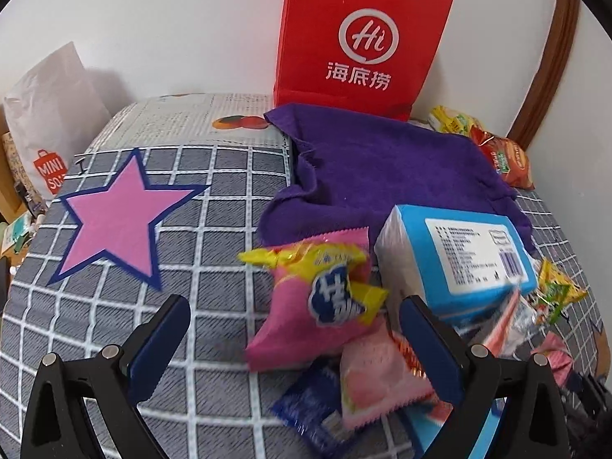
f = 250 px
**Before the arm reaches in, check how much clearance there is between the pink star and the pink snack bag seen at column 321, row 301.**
6.6 centimetres

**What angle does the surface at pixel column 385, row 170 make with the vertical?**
88°

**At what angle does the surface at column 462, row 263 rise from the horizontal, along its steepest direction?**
4°

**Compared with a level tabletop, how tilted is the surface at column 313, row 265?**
23°

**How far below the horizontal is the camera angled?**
50°

